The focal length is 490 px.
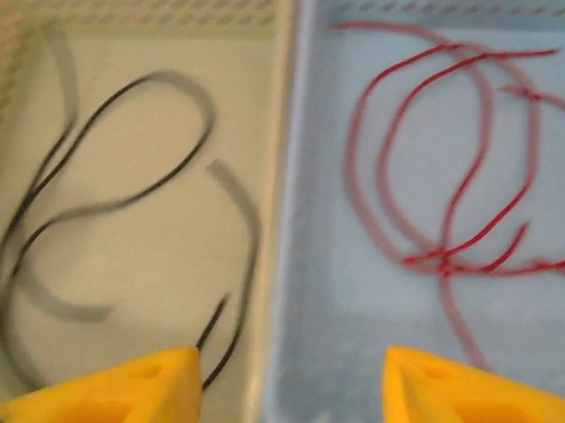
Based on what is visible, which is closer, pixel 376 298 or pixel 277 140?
pixel 277 140

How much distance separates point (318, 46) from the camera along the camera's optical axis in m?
0.30

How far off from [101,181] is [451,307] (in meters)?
0.24

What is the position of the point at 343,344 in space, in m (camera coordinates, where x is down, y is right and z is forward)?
(0.076, 0.035, 0.282)

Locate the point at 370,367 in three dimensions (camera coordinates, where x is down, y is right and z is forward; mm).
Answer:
(88, 50, 276)

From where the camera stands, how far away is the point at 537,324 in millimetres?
277

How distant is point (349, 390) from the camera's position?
274 millimetres

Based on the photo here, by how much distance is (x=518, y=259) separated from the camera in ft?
0.95

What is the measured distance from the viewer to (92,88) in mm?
354

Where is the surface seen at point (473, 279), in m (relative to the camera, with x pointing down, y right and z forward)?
(0.040, 0.113, 0.287)

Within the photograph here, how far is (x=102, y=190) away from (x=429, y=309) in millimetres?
222

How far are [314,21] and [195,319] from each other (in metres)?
0.19

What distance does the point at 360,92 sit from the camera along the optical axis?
1.105 ft

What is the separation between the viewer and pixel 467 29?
346 mm

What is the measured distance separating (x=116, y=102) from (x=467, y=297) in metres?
0.27

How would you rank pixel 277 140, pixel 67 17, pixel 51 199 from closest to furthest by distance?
1. pixel 277 140
2. pixel 51 199
3. pixel 67 17

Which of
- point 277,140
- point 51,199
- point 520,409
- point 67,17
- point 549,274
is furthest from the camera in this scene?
point 67,17

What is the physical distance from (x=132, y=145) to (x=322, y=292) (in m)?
0.16

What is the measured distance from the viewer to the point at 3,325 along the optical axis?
0.30m

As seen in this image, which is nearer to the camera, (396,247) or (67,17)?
(396,247)

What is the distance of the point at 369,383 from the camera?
0.27 meters

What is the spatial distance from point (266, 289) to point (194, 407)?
12.7 cm

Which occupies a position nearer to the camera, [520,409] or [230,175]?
[520,409]
